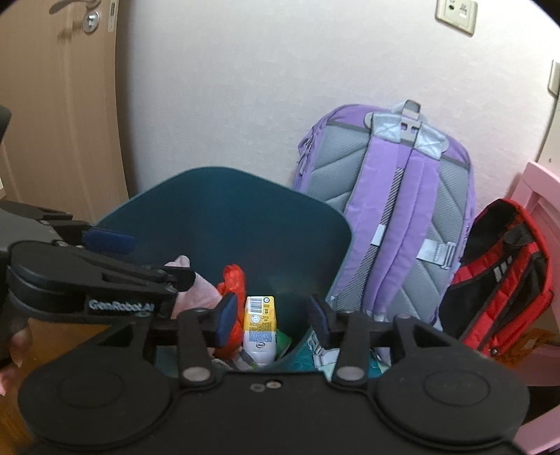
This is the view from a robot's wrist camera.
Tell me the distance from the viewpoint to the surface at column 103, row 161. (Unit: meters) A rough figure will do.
About 0.54 m.

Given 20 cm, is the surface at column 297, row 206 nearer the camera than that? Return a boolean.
False

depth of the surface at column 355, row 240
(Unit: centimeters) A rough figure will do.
About 39 cm.

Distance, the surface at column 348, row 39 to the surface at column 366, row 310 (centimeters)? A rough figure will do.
About 50 cm.

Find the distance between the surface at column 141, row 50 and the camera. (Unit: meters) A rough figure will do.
About 0.47 m.

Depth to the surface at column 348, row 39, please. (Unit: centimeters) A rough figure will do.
About 37 cm.

